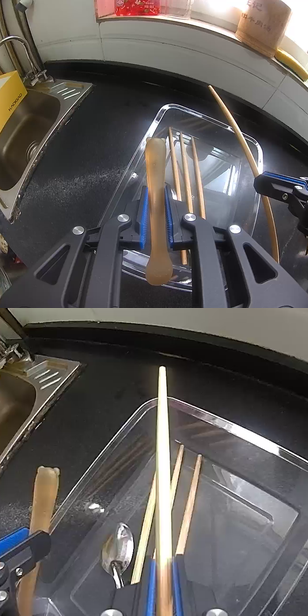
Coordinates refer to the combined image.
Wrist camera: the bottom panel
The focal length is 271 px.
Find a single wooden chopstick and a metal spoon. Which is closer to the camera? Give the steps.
Single wooden chopstick: pixel (163, 518), depth ≈ 13.6 cm
Metal spoon: pixel (118, 551), depth ≈ 24.7 cm
Comparison: 13.6 < 24.7
Closer to the camera: single wooden chopstick
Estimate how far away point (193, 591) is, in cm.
9.5
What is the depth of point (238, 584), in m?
0.220
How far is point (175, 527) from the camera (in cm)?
25.4
